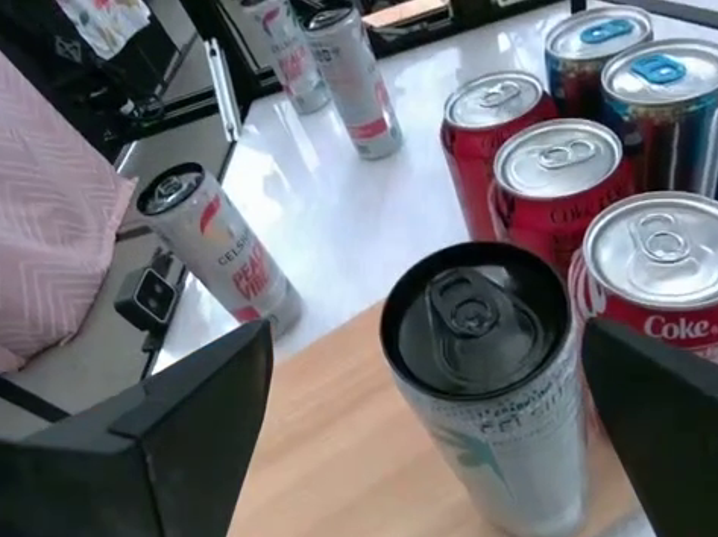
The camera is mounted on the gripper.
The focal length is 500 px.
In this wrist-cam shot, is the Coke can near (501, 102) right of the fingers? yes
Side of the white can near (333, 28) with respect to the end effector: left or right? left
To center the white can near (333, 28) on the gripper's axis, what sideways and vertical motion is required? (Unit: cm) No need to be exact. left 6 cm; up 10 cm
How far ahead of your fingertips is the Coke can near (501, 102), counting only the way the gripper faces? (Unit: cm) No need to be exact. 18 cm
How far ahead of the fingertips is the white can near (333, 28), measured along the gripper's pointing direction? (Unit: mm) 407 mm
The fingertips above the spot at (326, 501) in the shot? yes
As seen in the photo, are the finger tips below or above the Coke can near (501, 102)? below
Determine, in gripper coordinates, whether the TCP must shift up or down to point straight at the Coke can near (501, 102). up
